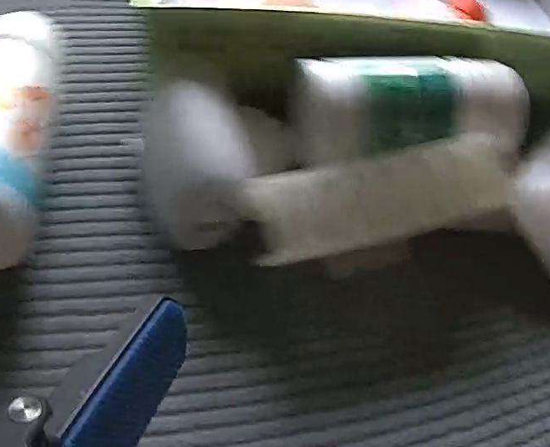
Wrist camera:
- viewer distance to point (49, 241): 18cm
- viewer distance to point (409, 293): 18cm
- viewer distance to point (204, 221): 17cm
